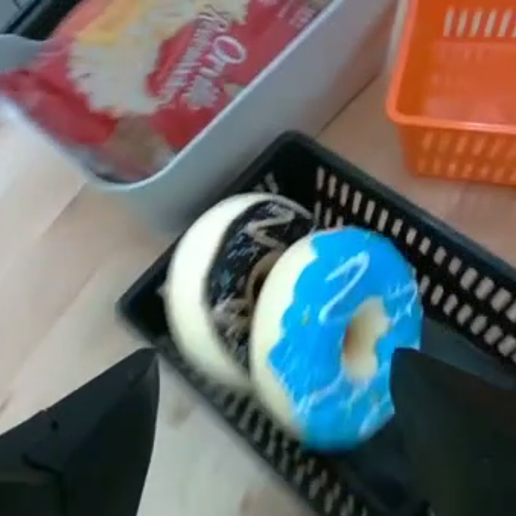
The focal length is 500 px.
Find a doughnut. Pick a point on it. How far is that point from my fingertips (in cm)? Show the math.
Where the fingertips would meet: pixel (273, 364), depth ≈ 11.0 cm
Doughnut: pixel (340, 309), depth ≈ 16.9 cm
Ahead = object depth - fingertip depth = 16.9 - 11.0 = 5.9 cm
Right of the fingertips ≈ 2.8 cm
Down from the fingertips ≈ -0.8 cm
Total distance = √(ahead² + right² + down²) = √(5.9² + 2.8² + (-0.8)²) = 6.6 cm
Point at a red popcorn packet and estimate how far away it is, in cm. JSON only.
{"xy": [143, 63], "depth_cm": 23.4}
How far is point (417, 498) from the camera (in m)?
0.196
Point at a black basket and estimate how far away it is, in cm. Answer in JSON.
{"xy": [506, 329], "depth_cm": 19.7}
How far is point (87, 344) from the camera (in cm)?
26.5
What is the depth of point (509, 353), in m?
0.204
